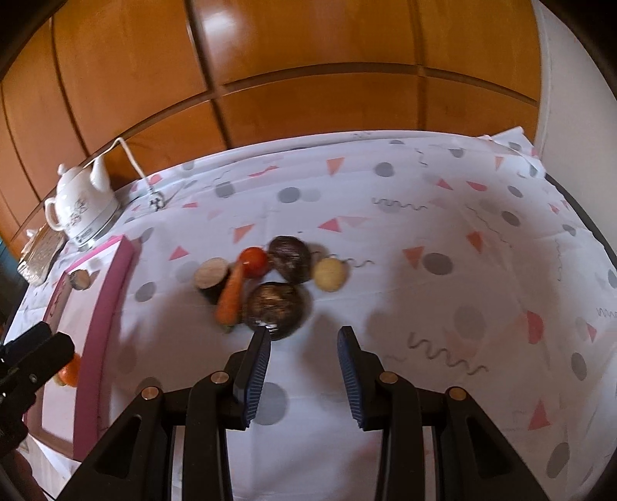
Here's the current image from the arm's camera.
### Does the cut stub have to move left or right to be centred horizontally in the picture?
right

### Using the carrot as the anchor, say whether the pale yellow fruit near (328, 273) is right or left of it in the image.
right

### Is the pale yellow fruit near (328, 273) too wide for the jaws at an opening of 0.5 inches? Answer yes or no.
yes

